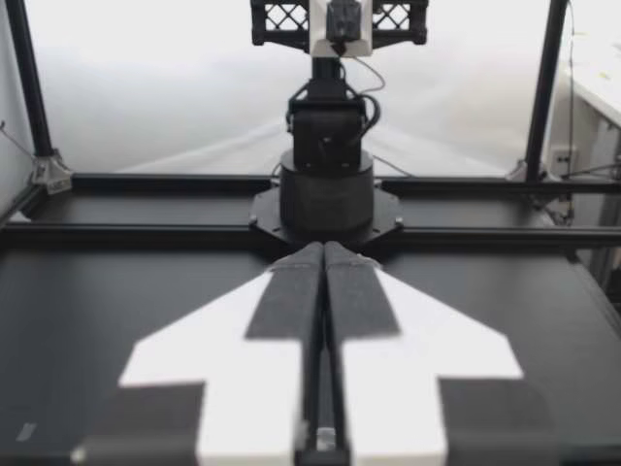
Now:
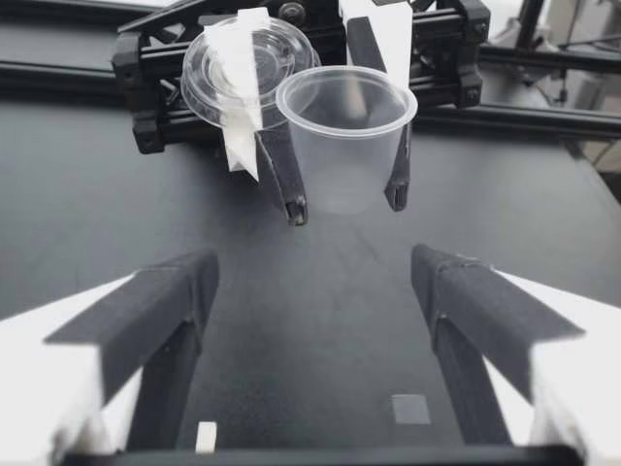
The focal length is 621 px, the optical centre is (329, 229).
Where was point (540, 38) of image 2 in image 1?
[544, 172]
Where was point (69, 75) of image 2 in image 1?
[206, 232]
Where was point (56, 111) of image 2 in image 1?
[199, 258]
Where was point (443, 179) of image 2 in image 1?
[471, 285]
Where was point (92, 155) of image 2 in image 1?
[228, 286]
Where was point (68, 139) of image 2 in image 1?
[210, 276]
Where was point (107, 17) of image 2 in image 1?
[221, 187]
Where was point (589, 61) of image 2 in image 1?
[586, 186]
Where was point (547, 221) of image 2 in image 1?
[548, 310]
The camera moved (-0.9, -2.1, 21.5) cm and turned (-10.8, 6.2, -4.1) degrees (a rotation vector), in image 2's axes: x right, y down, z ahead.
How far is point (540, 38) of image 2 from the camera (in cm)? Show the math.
Match in image 1: (544, 172)
Lens distortion: small
Corrected for the turn = (544, 172) rotated by (10.8, -6.2, 4.1) degrees = (485, 68)
Parallax in x = 485 - 540 = -55 px
Pixels from centre = 485 - 329 = 156 px
Depth = (focal length × move right - pixels from centre × move ahead) / parallax = (621 × (-0.9) - 156 × 21.5) / (-55) = (-558.9 - 3354) / (-55) = -3912.9 / (-55) = 71.1 cm
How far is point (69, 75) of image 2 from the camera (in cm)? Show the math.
Match in image 1: (206, 232)
Lens distortion: small
Corrected for the turn = (206, 232) rotated by (10.8, -6.2, 4.1) degrees = (136, 100)
Parallax in x = 136 - 69 = 67 px
Pixels from centre = 136 - 329 = -193 px
Depth = (focal length × move right - pixels from centre × move ahead) / parallax = (621 × (-0.9) - (-193) × 21.5) / 67 = (-558.9 - (-4149.5)) / 67 = 3590.6 / 67 = 53.6 cm
